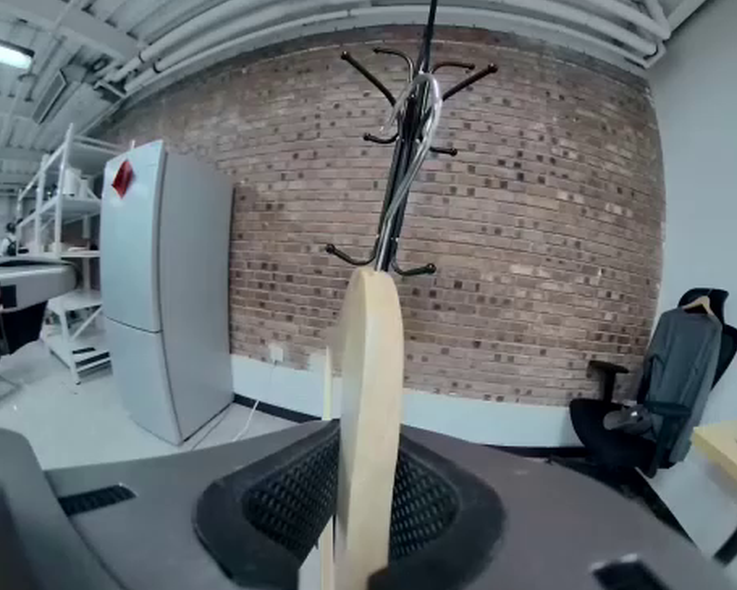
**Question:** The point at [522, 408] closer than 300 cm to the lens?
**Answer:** Yes.

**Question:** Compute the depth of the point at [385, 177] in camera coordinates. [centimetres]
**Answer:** 118.7 cm.

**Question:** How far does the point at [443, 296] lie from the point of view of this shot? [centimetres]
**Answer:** 122.9 cm.

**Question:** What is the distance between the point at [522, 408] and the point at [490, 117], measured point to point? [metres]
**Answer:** 1.629 m.

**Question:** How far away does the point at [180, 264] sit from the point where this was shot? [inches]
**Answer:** 39.5 in.

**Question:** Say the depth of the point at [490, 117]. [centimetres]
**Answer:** 104.6 cm.

